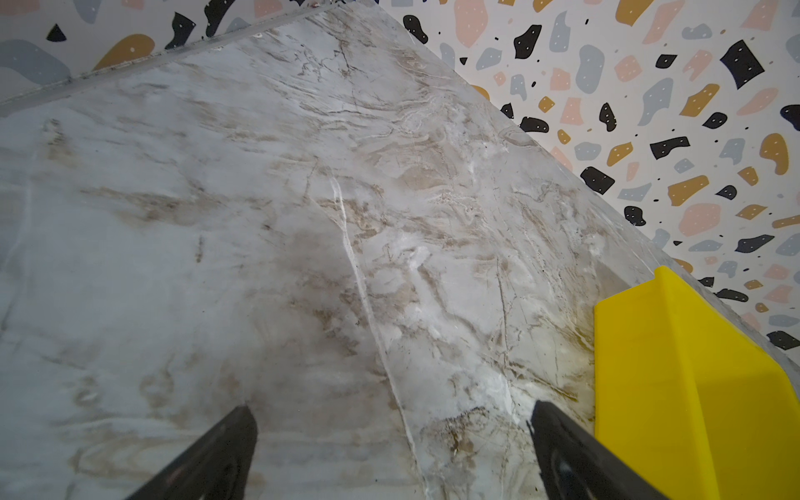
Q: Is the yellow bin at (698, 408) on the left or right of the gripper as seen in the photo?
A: right
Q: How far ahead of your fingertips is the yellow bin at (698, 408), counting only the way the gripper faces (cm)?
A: around 6.6 centimeters
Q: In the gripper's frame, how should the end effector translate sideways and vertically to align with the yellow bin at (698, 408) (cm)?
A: right 20.9 centimeters, then down 8.2 centimeters
